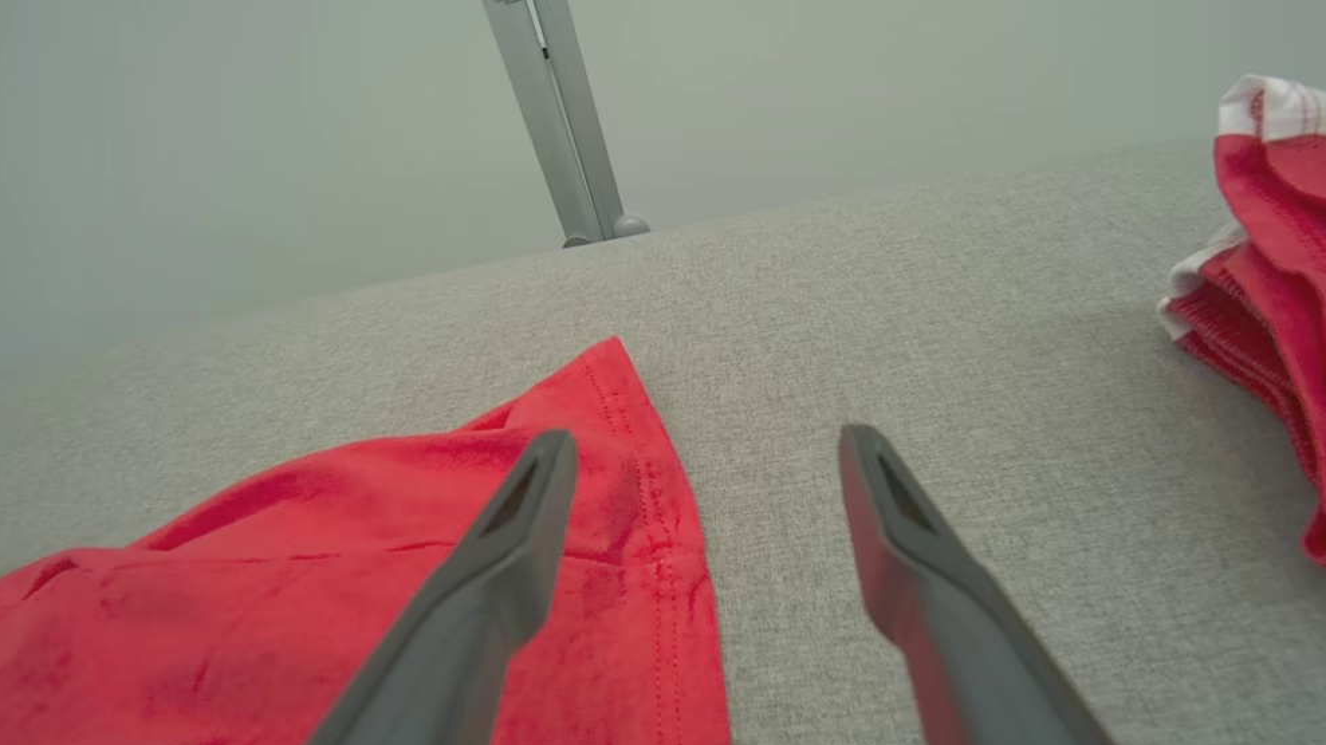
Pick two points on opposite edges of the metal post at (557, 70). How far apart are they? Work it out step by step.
Actual span ~ 7.3 cm
Edge pixels: (512, 85), (584, 62)
Span in pixels = sqrt((584 - 512)**2 + (85 - 62)**2) = 76 px
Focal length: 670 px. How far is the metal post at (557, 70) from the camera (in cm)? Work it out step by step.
Depth = focal length * actual span / span in pixels = 670 * 7.3 / 76 = 64.4 cm
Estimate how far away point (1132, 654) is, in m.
0.163
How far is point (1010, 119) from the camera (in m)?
0.665
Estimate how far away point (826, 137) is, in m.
0.678
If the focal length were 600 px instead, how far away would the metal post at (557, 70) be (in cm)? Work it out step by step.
Depth = focal length * actual span / span in pixels = 600 * 7.3 / 76 = 57.6 cm
